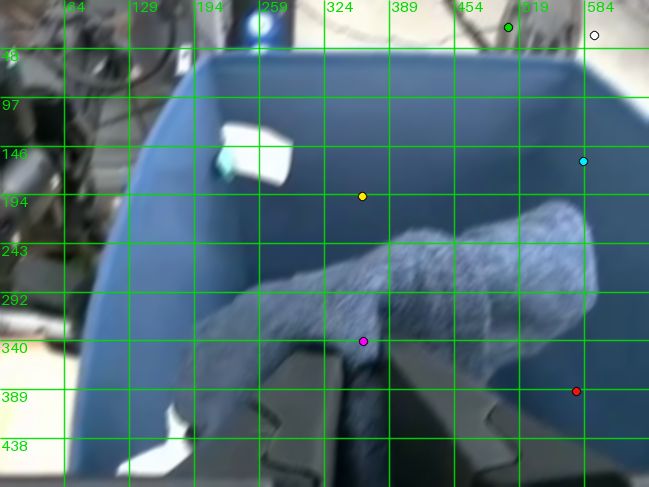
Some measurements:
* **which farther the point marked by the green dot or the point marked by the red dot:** The point marked by the green dot
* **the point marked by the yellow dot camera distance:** 43.5cm
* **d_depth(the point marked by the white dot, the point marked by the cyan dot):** 274.4cm
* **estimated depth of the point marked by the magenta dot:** 9.6cm
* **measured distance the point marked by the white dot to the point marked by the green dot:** 88.9cm
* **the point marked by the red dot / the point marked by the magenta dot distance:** 33.8cm
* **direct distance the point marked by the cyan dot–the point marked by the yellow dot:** 15.6cm
